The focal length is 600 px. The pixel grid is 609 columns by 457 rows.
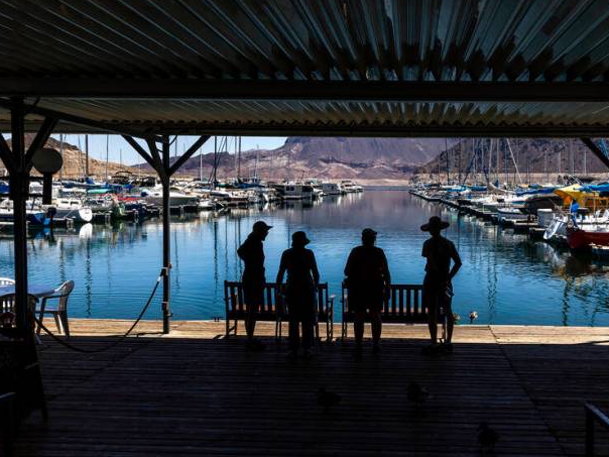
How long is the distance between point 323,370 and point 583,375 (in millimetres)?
3237

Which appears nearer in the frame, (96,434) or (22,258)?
(96,434)

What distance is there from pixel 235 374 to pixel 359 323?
169cm

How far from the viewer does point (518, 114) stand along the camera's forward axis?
850 centimetres

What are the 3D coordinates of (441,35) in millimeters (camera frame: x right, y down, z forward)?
(1127, -1584, 4863)

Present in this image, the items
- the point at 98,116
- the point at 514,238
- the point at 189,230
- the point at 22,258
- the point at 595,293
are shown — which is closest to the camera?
the point at 22,258

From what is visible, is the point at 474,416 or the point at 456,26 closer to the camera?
the point at 456,26

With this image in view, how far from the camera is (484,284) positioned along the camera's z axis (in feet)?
80.4

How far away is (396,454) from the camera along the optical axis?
494 centimetres

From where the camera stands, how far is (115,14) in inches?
179

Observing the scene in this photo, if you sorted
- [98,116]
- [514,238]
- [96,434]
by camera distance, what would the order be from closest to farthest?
1. [96,434]
2. [98,116]
3. [514,238]

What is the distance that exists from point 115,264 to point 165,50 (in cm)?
2661

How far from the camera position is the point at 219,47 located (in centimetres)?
548

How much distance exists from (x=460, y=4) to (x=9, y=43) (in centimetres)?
385

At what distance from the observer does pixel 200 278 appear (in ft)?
88.2

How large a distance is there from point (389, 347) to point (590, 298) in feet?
51.3

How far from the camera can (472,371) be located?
7264 millimetres

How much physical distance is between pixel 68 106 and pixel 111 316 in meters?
12.0

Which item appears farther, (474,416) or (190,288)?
(190,288)

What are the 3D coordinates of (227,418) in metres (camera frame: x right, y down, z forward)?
(-0.74, 1.86, 5.96)

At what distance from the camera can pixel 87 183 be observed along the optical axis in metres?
72.5

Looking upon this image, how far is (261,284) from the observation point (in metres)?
8.40

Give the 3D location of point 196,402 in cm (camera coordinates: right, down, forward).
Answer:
(-113, 184, 647)
